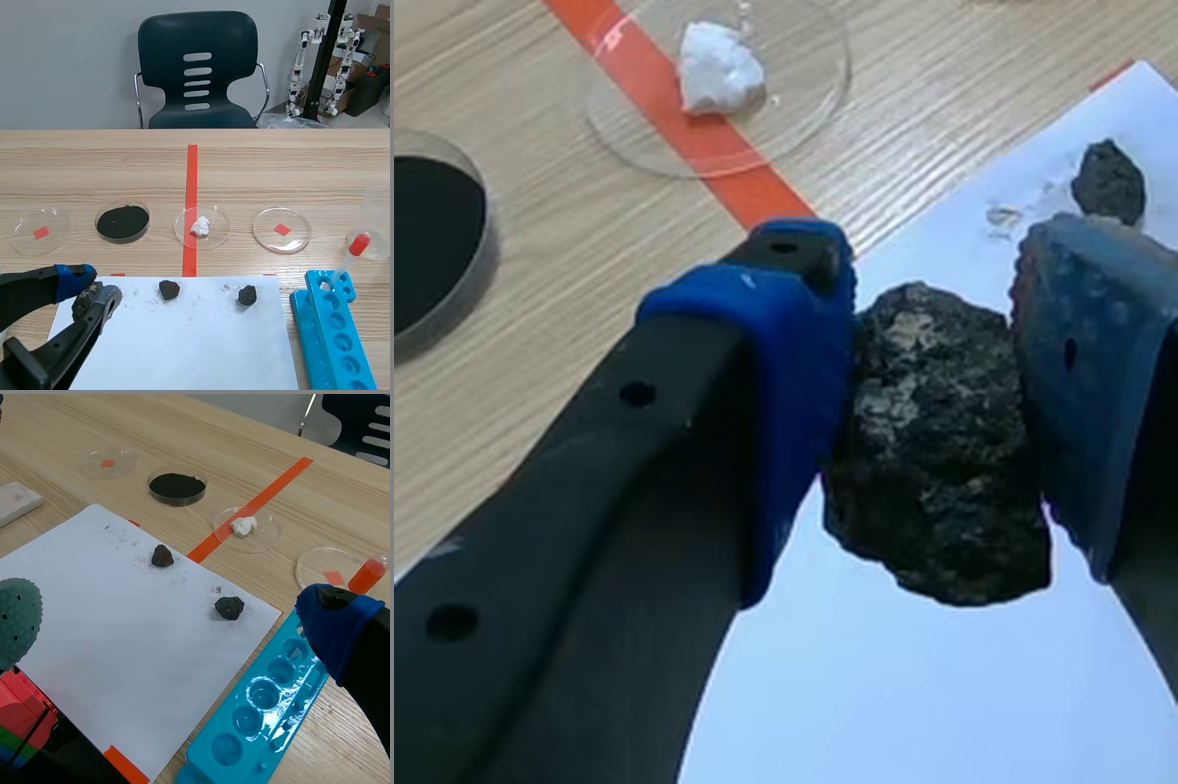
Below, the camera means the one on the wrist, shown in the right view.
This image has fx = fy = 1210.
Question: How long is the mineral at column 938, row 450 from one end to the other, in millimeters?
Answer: 38 mm

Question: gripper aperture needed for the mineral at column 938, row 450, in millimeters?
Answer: 22 mm

